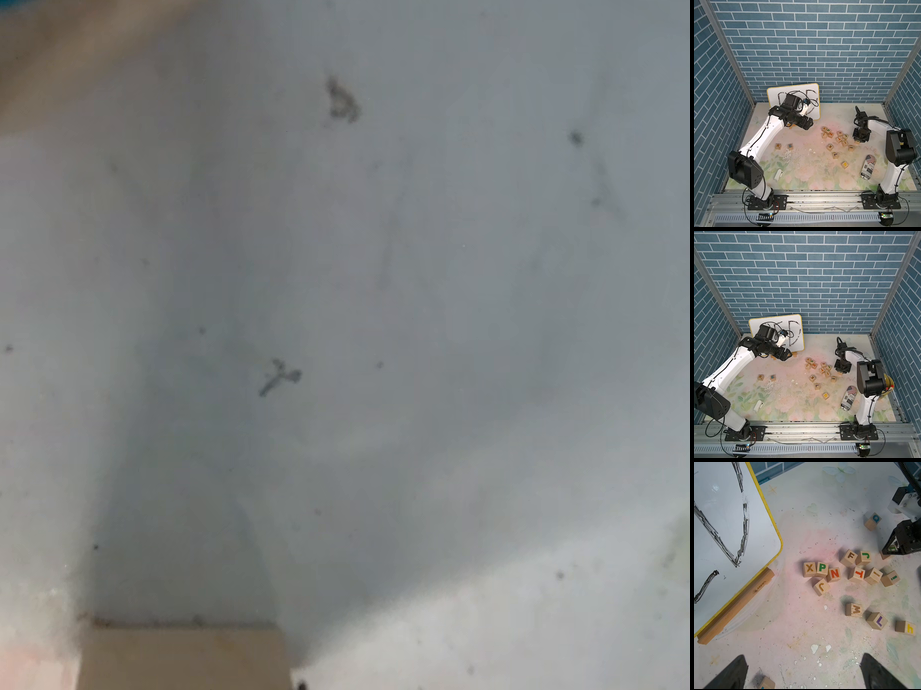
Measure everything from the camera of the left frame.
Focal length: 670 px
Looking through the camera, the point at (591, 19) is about 84 mm away.
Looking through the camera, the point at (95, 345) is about 84 mm away.
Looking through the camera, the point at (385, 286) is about 89 mm away.
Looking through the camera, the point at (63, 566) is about 93 mm away.
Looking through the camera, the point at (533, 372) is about 98 mm away.
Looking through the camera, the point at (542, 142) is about 88 mm away.
